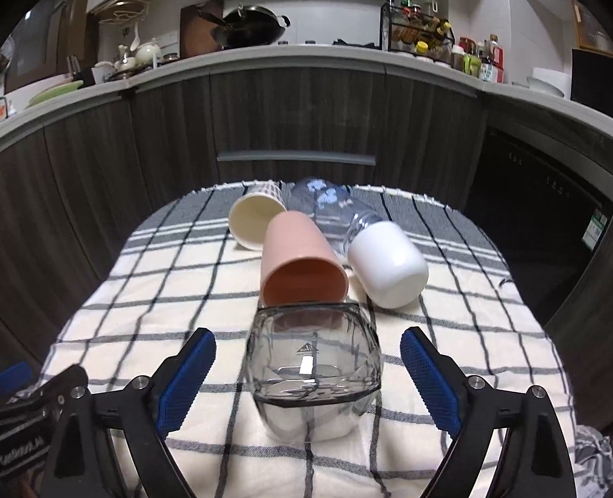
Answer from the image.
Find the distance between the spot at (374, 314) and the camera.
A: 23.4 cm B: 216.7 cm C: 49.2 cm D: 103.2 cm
A
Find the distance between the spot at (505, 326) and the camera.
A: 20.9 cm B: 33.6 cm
A
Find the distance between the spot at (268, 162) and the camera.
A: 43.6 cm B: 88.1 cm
B
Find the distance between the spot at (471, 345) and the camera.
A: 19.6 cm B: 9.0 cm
A
